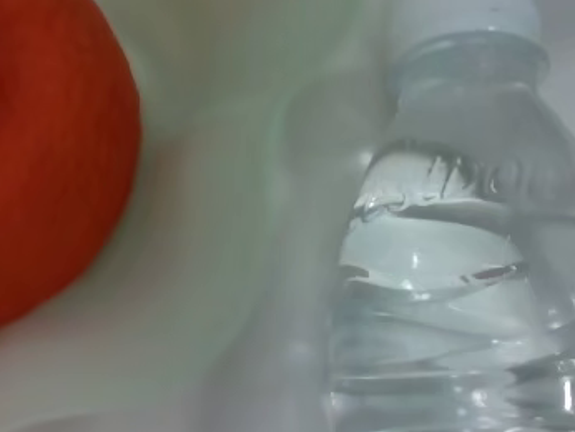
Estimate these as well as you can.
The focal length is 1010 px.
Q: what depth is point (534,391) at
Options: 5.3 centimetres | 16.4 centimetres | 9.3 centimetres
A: 16.4 centimetres
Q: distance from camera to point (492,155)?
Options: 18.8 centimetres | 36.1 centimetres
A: 18.8 centimetres
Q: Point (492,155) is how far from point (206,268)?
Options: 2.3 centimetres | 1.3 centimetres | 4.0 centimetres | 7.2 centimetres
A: 7.2 centimetres
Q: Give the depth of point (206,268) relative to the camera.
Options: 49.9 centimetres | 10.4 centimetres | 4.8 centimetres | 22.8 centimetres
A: 22.8 centimetres
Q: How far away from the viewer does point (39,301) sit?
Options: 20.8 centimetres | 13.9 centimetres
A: 20.8 centimetres
